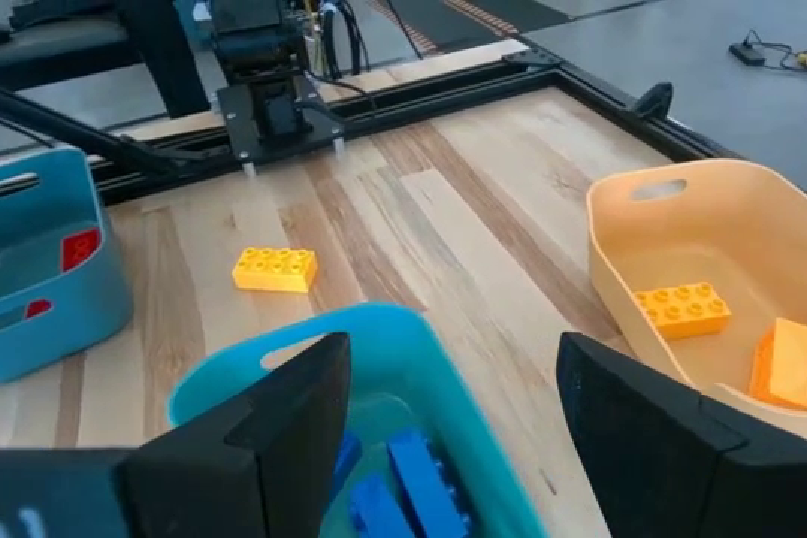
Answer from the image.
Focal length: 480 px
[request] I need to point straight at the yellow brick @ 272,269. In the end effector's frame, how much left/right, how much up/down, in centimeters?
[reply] It's 13 centimeters left and 8 centimeters down.
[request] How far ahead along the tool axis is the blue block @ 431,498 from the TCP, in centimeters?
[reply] That'd be 10 centimeters.
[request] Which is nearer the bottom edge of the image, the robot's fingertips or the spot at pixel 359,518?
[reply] The spot at pixel 359,518 is nearer the bottom of the image than the robot's fingertips.
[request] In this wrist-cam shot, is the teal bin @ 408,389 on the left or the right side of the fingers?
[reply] I'd say left.
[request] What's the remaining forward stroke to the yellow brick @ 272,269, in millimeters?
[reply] 280 millimeters in the pointing direction.
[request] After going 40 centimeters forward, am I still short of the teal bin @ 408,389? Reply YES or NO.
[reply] NO
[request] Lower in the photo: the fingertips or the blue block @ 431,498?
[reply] The blue block @ 431,498 is lower in the photo.
